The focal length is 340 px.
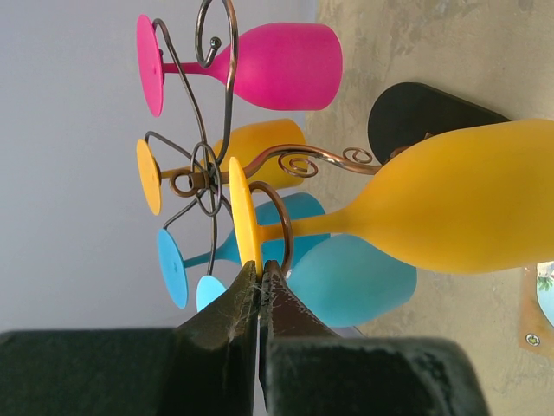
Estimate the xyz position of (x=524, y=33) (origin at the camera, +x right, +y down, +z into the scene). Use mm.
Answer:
(243, -177, 333)

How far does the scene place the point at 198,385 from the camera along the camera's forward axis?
0.145 feet

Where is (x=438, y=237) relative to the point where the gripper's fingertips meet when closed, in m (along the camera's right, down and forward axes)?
(0.079, -0.013, 0.004)

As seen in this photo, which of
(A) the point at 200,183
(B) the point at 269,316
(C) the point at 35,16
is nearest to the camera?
(B) the point at 269,316

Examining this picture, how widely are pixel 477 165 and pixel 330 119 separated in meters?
0.47

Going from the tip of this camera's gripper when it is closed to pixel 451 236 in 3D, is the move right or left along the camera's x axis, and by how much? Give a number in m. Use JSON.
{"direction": "right", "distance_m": 0.085}

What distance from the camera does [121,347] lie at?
3.2cm

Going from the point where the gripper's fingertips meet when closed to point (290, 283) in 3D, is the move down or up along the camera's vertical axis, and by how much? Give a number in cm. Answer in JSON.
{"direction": "down", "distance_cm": 3.2}

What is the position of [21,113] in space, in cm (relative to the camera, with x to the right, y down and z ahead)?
(-34.8, -13.1, 44.5)

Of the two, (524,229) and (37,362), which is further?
(524,229)

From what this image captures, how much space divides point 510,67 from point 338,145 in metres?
0.28

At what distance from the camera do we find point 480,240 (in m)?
0.15

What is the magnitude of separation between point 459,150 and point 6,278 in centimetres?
63.9

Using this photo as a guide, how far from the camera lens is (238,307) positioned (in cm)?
9.2

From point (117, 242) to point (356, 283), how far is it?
18.76 inches

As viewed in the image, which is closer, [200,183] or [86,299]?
[200,183]

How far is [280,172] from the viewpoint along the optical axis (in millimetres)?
375

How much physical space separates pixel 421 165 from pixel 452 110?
28.7cm

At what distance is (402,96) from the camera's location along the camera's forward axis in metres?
0.44

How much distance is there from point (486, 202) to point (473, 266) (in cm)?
3.3

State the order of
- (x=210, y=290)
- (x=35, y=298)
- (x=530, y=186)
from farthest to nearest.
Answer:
(x=35, y=298) > (x=210, y=290) > (x=530, y=186)

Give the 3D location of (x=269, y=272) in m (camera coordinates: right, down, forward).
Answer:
(-0.004, 0.023, 0.125)

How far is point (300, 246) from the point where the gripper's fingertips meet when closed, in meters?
0.20

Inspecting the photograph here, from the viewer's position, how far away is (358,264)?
0.874 ft

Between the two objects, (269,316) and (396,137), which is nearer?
(269,316)

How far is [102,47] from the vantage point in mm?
460

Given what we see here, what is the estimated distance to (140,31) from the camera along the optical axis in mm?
266
